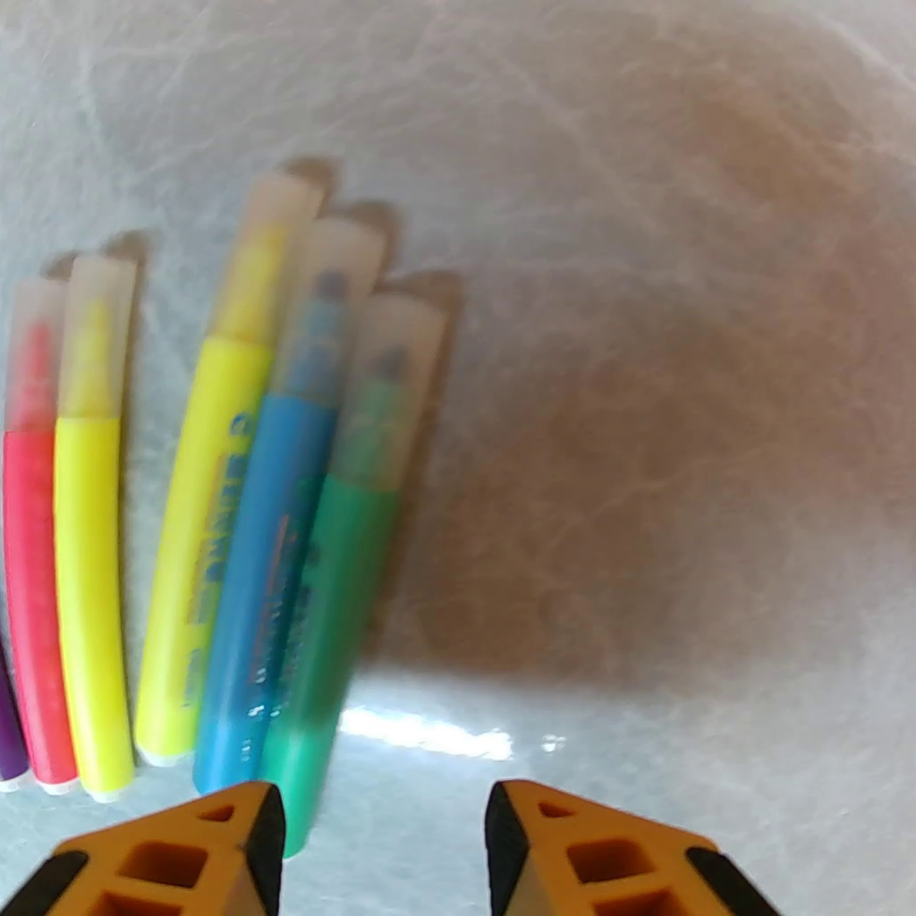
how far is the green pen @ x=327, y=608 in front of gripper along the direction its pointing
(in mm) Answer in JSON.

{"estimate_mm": 34}

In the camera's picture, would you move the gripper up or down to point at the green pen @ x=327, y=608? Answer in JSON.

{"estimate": "up"}

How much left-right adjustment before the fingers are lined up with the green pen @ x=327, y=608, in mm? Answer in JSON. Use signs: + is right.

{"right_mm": -10}

